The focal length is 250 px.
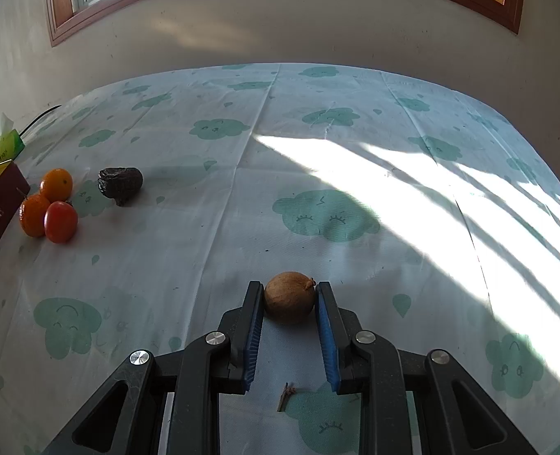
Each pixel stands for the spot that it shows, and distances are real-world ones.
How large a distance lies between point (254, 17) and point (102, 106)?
0.420m

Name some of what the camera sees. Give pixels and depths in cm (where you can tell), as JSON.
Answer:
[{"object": "small brown twig", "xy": [285, 396], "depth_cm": 9.6}, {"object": "small brown round fruit", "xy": [289, 302], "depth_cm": 10.7}, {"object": "dark wrinkled fruit", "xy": [120, 185], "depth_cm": 16.1}, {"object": "red tomato", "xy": [60, 221]}]

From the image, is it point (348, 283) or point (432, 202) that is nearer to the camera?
point (348, 283)

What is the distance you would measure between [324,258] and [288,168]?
0.278ft

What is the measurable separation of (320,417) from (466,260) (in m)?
0.135

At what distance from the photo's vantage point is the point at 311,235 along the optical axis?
154 mm

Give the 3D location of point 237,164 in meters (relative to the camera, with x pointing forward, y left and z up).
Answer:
(0.200, 0.035, 0.052)

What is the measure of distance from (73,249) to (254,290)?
15.5cm

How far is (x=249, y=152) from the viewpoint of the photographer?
0.692ft

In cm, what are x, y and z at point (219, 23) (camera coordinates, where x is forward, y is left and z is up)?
(48.5, 16.1, 52.9)

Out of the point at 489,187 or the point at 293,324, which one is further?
the point at 489,187

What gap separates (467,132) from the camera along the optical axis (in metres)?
0.255

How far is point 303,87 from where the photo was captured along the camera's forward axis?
313 millimetres

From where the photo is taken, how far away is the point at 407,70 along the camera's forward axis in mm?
499

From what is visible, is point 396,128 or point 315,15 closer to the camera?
point 396,128

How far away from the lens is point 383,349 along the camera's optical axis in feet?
0.229

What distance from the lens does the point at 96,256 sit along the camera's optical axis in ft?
0.476

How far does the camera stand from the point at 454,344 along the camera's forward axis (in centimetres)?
10.4
